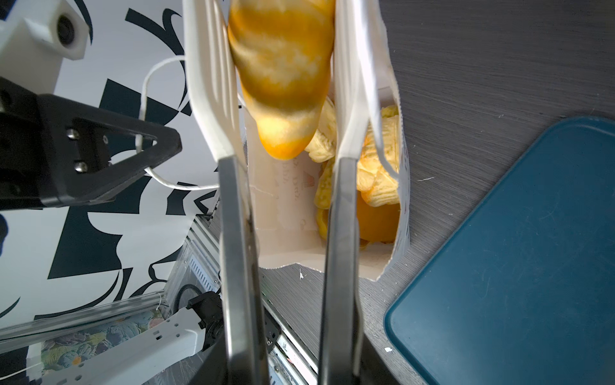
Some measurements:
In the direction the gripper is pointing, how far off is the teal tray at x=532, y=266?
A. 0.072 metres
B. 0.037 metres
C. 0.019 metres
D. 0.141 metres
D.
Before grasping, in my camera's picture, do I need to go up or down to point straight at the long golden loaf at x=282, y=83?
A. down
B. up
B.
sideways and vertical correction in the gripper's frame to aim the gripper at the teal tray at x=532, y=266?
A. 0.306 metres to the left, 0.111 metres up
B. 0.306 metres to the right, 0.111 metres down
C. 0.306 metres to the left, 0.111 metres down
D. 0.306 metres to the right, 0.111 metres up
B.
